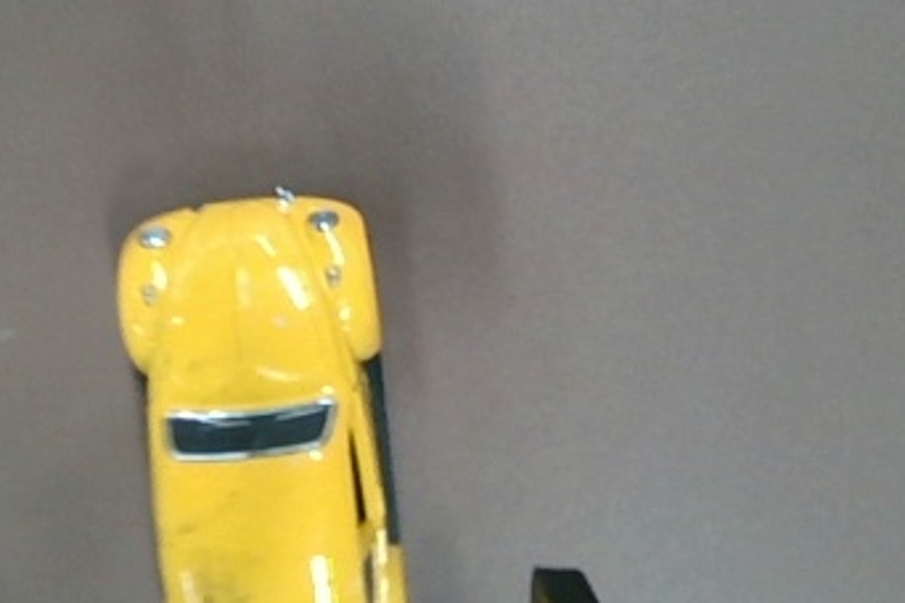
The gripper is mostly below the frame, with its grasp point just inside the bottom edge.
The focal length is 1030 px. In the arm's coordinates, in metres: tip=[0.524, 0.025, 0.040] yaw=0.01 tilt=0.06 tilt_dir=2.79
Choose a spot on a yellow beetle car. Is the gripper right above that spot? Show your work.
Yellow beetle car: pixel (260, 461)
Going straight down, the gripper lands at: (246, 553)
Offset right in the picture ≈ 0.002 m
Offset up in the picture ≈ 0.017 m
Picture right, in the arm's axes = (cos(yaw), sin(yaw)) = (cos(0.01), sin(0.01)) = (1.000, 0.010)
Picture up, in the arm's axes = (-sin(yaw), cos(yaw)) = (-0.010, 1.000)
Move = offset right * picture right + offset up * picture up = 0.002 * (1.000, 0.010) + 0.017 * (-0.010, 1.000) = (0.002, 0.017) m
Goal = tip + move = (0.524, 0.025) + (0.002, 0.017) = (0.526, 0.042) m
Distance to move = sqrt(0.002^2 + 0.017^2) = 0.017 m
Lined up (within 0.02 m)? 0.017 < 0.02, so yes
